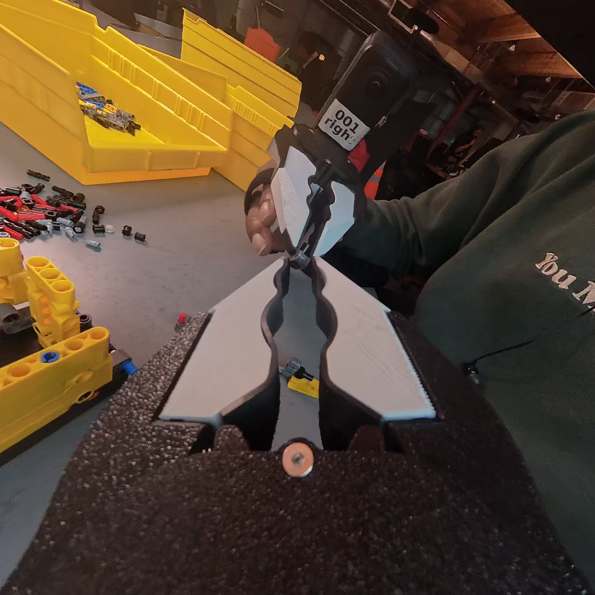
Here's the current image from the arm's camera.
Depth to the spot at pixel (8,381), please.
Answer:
9.3 centimetres.
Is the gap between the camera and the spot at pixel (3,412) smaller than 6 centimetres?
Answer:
No.
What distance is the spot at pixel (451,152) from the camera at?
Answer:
421.5 centimetres.
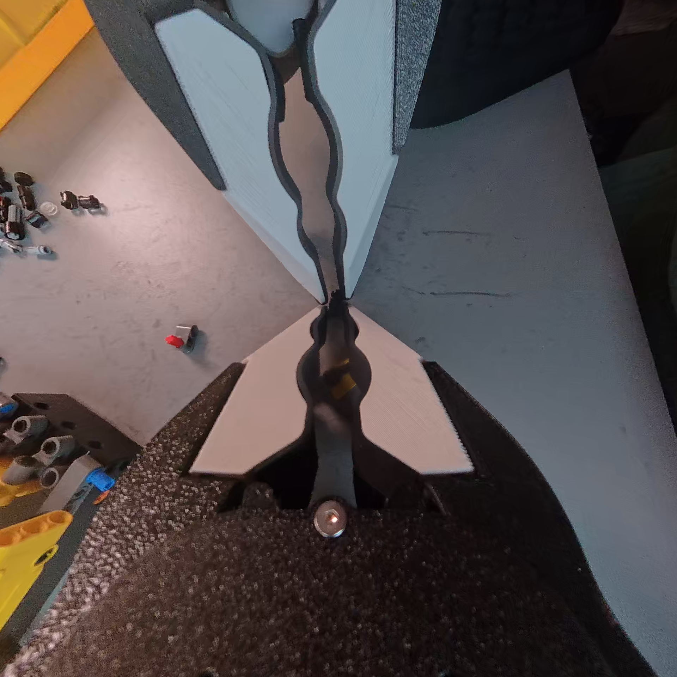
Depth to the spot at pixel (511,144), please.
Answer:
17.4 centimetres.
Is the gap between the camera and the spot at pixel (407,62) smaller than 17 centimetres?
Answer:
Yes.
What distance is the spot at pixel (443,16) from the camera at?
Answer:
16.9 centimetres.
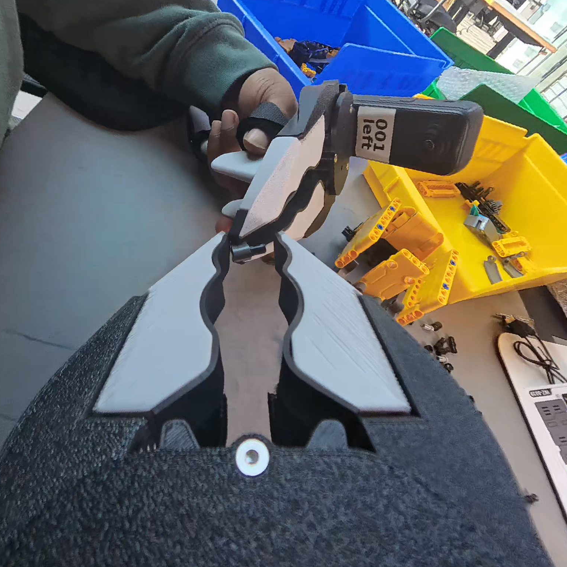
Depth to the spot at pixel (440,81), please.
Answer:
51.7 centimetres.
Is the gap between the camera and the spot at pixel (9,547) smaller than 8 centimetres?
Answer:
Yes.
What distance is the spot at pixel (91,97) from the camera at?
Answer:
22.5 centimetres.
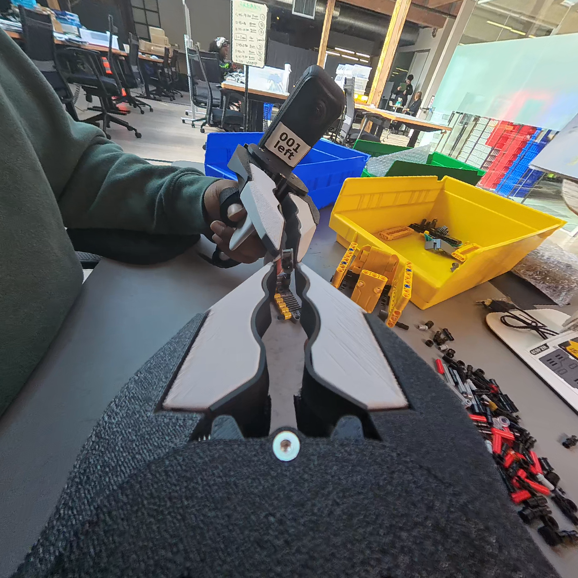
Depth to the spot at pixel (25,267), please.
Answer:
19.1 centimetres.
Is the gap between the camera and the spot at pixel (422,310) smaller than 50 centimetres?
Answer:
Yes.
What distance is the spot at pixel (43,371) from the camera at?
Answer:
19.1 centimetres.
